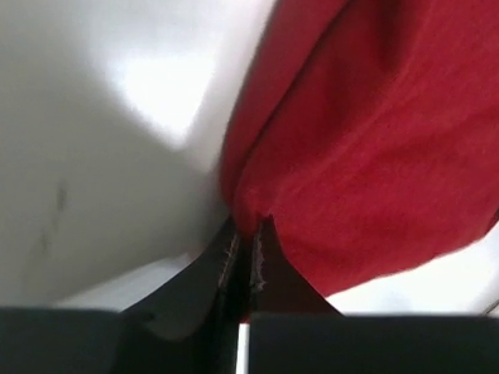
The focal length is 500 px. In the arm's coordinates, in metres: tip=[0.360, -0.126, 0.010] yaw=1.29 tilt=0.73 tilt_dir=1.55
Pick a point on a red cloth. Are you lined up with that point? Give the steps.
Red cloth: pixel (433, 86)
Spot straight below the gripper: (243, 217)
Error right in the picture ~ 0.075 m
Error up in the picture ~ 0.021 m
Picture right, in the arm's axes = (cos(yaw), sin(yaw)) = (cos(1.29), sin(1.29)) = (0.277, 0.961)
Picture up, in the arm's axes = (-sin(yaw), cos(yaw)) = (-0.961, 0.277)
Move = error right * picture right + error up * picture up = 0.075 * (0.277, 0.961) + 0.021 * (-0.961, 0.277) = (0.001, 0.078) m
New position = tip + move = (0.360, -0.126) + (0.001, 0.078) = (0.361, -0.048) m
Length of the move = sqrt(0.001**2 + 0.078**2) = 0.078 m
Lined up (within 0.02 m)? 0.078 >= 0.02, so no
